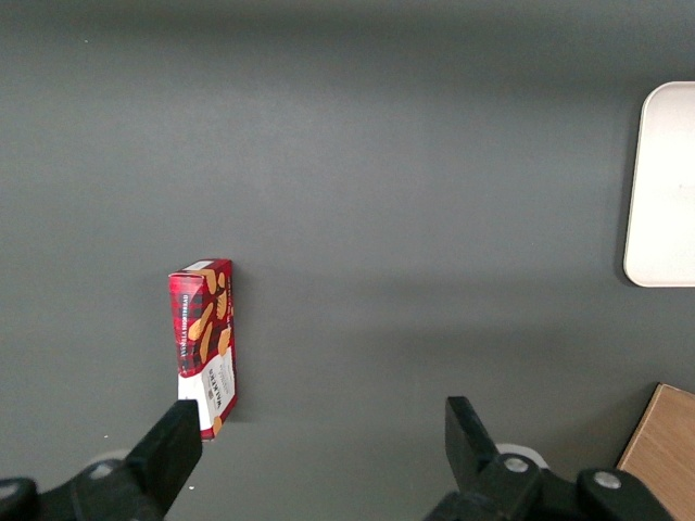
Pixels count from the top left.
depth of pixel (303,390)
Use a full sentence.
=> The depth of pixel (303,390) is 57.1 cm.
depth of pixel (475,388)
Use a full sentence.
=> The depth of pixel (475,388) is 58.3 cm.
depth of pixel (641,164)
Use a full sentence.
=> The depth of pixel (641,164) is 53.1 cm.
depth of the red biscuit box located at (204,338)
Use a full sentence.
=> The depth of the red biscuit box located at (204,338) is 47.2 cm.
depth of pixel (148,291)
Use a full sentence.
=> The depth of pixel (148,291) is 54.6 cm.
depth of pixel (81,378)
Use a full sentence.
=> The depth of pixel (81,378) is 56.1 cm.
